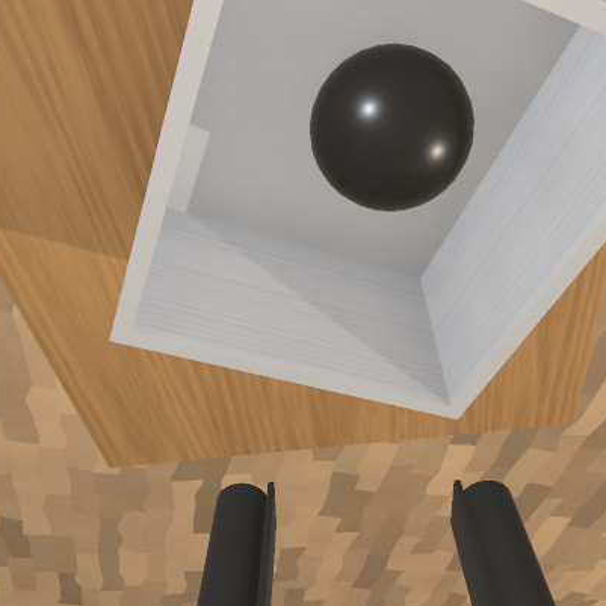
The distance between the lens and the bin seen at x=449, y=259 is 314 mm.
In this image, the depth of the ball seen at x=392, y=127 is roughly 217 mm.
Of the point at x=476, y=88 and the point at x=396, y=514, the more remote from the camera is the point at x=396, y=514.
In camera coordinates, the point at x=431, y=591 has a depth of 604 mm.
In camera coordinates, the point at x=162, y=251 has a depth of 284 mm.
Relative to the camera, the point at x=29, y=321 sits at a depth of 361 mm.
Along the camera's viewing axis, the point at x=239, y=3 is 245 mm out.
